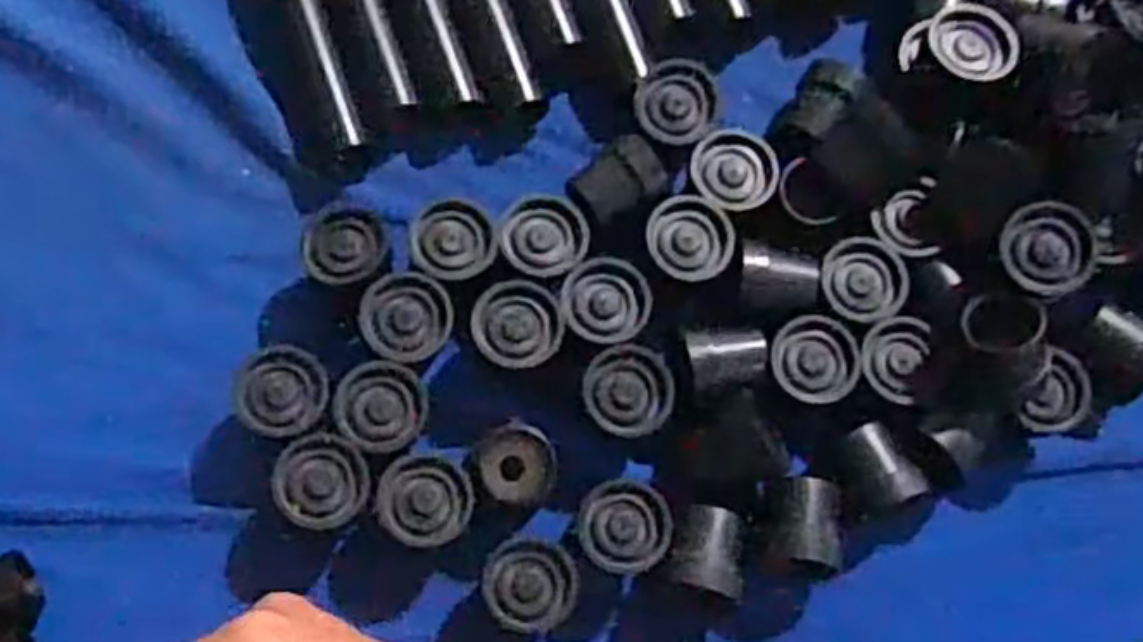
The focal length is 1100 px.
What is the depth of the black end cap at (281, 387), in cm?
43.0
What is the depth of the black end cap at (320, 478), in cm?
42.3
